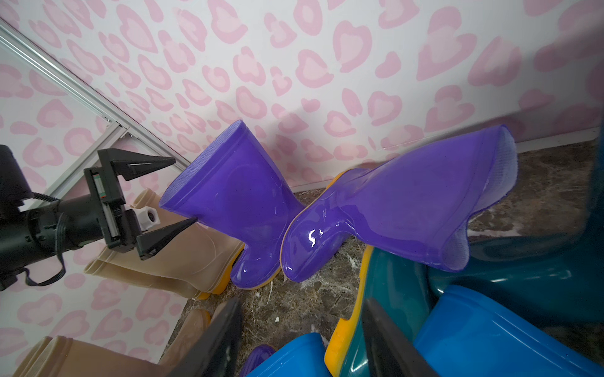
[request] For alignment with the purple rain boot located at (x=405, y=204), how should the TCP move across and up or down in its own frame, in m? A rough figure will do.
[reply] right 0.12m and down 0.03m
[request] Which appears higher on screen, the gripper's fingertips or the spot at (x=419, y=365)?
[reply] the gripper's fingertips
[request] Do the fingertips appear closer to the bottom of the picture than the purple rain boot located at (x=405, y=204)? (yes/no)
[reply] yes
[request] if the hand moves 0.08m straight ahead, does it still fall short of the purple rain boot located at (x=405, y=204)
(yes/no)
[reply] yes
